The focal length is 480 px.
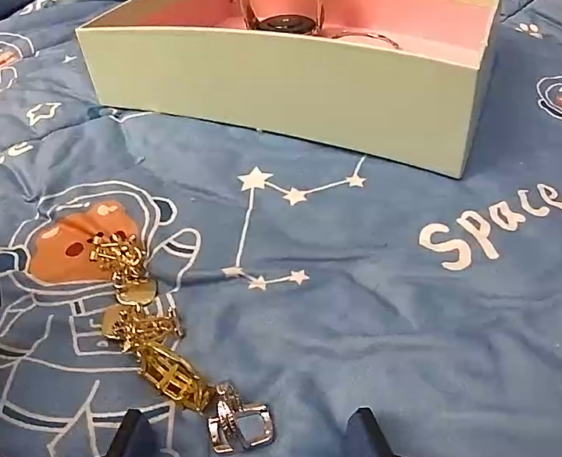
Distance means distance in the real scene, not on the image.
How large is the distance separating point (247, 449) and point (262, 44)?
14.9 centimetres

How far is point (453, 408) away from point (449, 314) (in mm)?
31

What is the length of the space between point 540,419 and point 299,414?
6.8 centimetres

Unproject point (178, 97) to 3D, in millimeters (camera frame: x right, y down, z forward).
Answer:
(-48, -64, 224)

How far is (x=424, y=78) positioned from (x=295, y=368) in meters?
0.110

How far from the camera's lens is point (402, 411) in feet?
0.383

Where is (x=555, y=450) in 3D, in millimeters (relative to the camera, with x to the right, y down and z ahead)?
(76, 56, 104)

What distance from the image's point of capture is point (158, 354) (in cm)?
13.2

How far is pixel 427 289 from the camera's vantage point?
0.145 m

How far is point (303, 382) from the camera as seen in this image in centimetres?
12.5

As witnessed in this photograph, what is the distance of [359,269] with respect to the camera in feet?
0.500

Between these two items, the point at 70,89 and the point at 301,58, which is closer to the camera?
the point at 301,58

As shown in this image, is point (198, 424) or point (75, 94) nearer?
point (198, 424)

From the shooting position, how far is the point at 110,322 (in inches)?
5.59

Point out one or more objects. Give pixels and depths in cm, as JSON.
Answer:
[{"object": "silver clasp", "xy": [223, 426], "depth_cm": 11.6}]

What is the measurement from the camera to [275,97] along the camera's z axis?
19.9 cm

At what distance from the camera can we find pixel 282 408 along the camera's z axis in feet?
0.393

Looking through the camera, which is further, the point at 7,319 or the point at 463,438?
the point at 7,319
